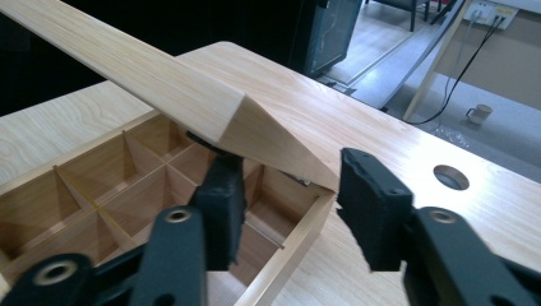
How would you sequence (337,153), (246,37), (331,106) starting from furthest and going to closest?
1. (246,37)
2. (331,106)
3. (337,153)

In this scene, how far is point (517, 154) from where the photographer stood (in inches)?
61.62

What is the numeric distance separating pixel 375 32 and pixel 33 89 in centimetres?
278.0

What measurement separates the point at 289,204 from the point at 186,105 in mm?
247

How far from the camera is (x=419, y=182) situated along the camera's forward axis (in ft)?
1.280

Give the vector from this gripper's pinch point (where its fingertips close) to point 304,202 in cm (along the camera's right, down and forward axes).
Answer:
(2.6, 4.4, 17.2)

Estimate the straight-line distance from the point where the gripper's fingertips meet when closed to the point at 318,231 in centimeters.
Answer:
19.5

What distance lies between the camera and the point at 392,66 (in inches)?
87.61

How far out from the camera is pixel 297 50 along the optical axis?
1576 millimetres

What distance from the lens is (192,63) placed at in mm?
573

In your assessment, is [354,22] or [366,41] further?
[366,41]

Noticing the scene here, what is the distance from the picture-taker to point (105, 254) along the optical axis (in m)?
0.261

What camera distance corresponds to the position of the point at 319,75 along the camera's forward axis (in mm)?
1919

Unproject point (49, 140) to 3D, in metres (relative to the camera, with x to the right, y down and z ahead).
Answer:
(-0.303, -0.016, 0.377)

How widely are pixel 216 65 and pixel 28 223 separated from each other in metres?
0.418

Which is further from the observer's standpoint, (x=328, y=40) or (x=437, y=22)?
(x=437, y=22)

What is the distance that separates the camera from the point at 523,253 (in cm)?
32.3

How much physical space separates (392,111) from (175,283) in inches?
74.03

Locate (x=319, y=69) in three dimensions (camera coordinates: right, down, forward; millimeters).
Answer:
(328, -549, 1827)

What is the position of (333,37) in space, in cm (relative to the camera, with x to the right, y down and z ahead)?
(40.2, -72.6, 174.3)

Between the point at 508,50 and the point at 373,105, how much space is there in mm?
709

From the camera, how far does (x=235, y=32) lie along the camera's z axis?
5.089ft

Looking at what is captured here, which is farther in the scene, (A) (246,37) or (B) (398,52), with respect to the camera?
(B) (398,52)

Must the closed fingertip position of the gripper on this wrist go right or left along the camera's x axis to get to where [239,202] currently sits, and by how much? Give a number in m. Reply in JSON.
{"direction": "left", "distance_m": 0.018}

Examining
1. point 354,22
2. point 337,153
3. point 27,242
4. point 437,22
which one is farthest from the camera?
point 437,22

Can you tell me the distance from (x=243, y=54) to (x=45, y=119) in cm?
39.1

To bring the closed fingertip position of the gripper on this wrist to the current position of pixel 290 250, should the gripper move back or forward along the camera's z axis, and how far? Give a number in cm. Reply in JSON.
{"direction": "forward", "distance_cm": 10.6}
